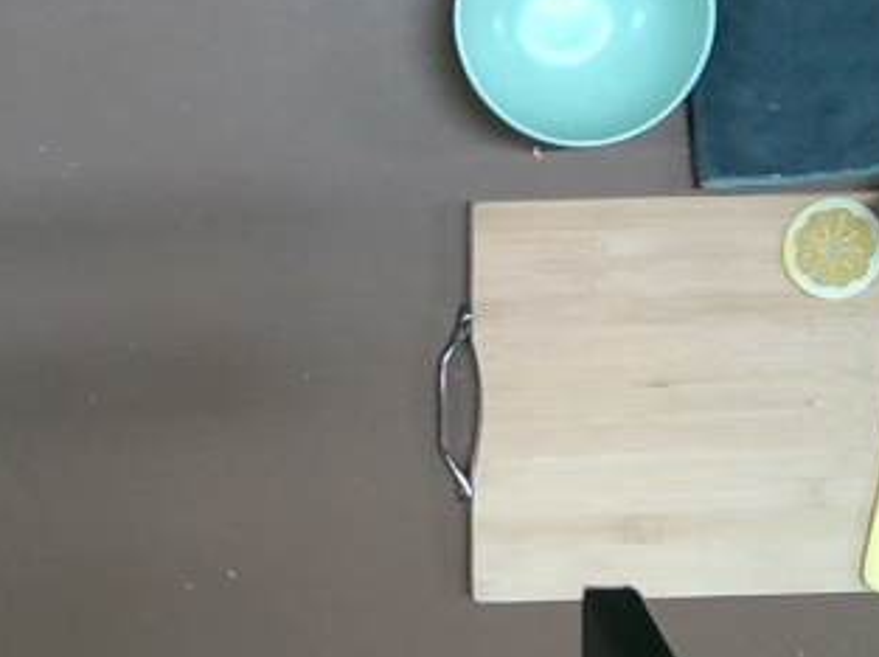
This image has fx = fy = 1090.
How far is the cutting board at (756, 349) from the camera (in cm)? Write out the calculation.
True size ≈ 23.5 cm
Opposite edges: (753, 198), (761, 593)
Size in pixels = √((761 - 753)² + (593 - 198)²) = 395 px
Distance from the camera = focal length × true size / size in pixels = 1090 × 23.5 / 395 = 64.8 cm
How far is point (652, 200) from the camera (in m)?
0.607
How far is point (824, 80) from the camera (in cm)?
60.5
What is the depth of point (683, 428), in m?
0.624
